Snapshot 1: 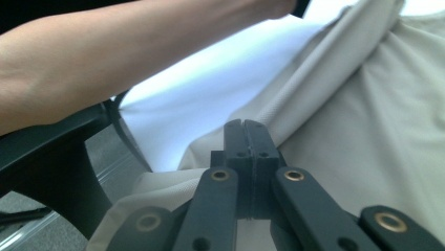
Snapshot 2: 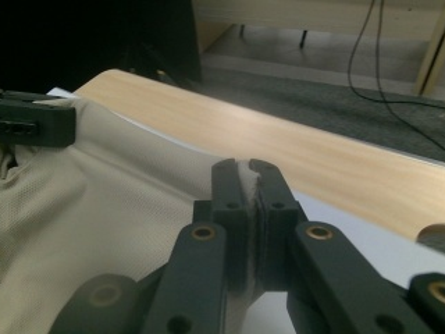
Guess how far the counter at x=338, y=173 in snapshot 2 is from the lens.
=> 30.6 cm.
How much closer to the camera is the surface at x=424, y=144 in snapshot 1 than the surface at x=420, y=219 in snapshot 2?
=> 7.4 cm.
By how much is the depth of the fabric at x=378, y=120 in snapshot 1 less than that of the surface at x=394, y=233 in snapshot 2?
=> 4.3 cm.
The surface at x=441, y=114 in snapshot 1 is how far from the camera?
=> 20.3 cm.
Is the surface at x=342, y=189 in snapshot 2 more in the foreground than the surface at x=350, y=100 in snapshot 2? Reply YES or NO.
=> YES.
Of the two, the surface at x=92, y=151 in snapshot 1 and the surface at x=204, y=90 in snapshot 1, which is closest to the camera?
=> The surface at x=204, y=90 in snapshot 1.
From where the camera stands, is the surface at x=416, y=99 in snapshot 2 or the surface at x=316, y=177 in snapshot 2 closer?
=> The surface at x=316, y=177 in snapshot 2.
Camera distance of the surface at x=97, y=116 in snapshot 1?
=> 31.0 cm.
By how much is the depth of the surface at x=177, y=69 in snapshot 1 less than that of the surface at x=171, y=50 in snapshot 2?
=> 87.0 cm.
